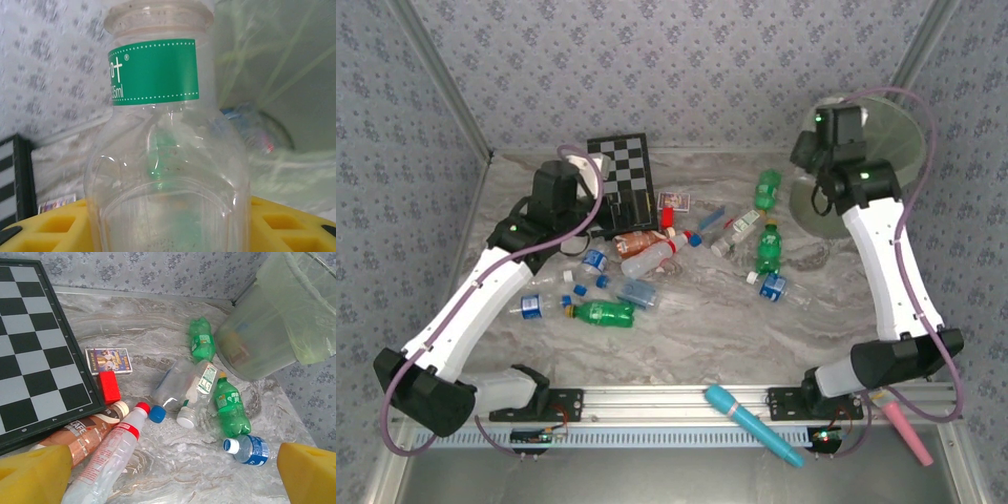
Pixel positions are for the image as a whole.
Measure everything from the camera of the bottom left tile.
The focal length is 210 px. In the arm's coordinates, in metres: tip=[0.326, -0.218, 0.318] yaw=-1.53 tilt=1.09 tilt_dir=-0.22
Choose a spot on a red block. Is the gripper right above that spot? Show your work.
Red block: at (109, 386)
Spot straight below the gripper: (94, 492)
Error right in the image: about -0.004 m
Error up in the image: about 0.177 m
Image right, in the arm's axes = (cos(yaw), sin(yaw)) = (cos(-1.53), sin(-1.53)) = (0.041, -0.999)
Image up, in the arm's axes = (-sin(yaw), cos(yaw)) = (0.999, 0.041)
Move = error right * image right + error up * image up = -0.004 * (0.041, -0.999) + 0.177 * (0.999, 0.041) = (0.177, 0.011) m
Target = tip + move = (0.326, -0.218) + (0.177, 0.011) = (0.503, -0.207) m
Distance to move = sqrt(0.177^2 + 0.011^2) = 0.177 m
Lined up (within 0.02 m)? 0.177 >= 0.02, so no
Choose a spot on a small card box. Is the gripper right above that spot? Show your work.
Small card box: at (109, 361)
Spot straight below the gripper: (94, 492)
Error right in the image: about -0.014 m (measured parallel to the ground, though from here the point appears right of the landing spot)
Error up in the image: about 0.240 m
Image right, in the arm's axes = (cos(yaw), sin(yaw)) = (cos(-1.53), sin(-1.53)) = (0.041, -0.999)
Image up, in the arm's axes = (-sin(yaw), cos(yaw)) = (0.999, 0.041)
Move = error right * image right + error up * image up = -0.014 * (0.041, -0.999) + 0.240 * (0.999, 0.041) = (0.239, 0.024) m
Target = tip + move = (0.326, -0.218) + (0.239, 0.024) = (0.565, -0.194) m
Distance to move = sqrt(0.239^2 + 0.024^2) = 0.240 m
Lined up (within 0.02 m)? 0.240 >= 0.02, so no
